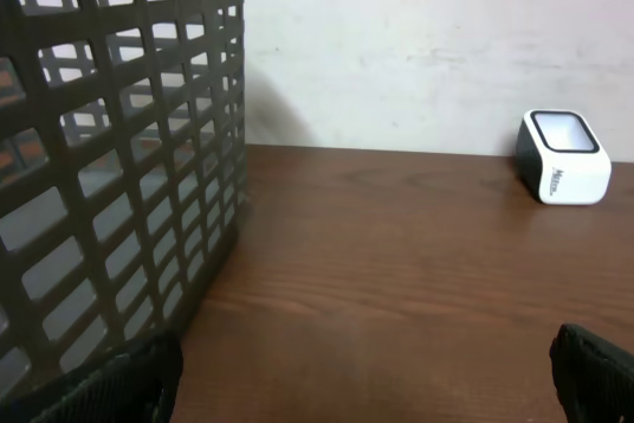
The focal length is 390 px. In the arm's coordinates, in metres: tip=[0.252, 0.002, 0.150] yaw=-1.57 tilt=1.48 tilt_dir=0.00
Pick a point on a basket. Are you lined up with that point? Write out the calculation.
Basket: pixel (112, 174)
Spot straight below the gripper: below the image
Error right in the image ≈ -0.117 m
Error up in the image ≈ 0.097 m
Image right, in the arm's axes = (cos(yaw), sin(yaw)) = (cos(-1.57), sin(-1.57)) = (0.001, -1.000)
Image up, in the arm's axes = (-sin(yaw), cos(yaw)) = (1.000, 0.001)
Move = error right × image right + error up × image up = -0.117 × (0.001, -1.000) + 0.097 × (1.000, 0.001) = (0.097, 0.117) m
Goal = tip + move = (0.252, 0.002) + (0.097, 0.117) = (0.349, 0.119) m
Distance to move = √(0.097² + 0.117²) = 0.152 m
Lined up (within 0.02 m)? 0.152 ≥ 0.02, so no
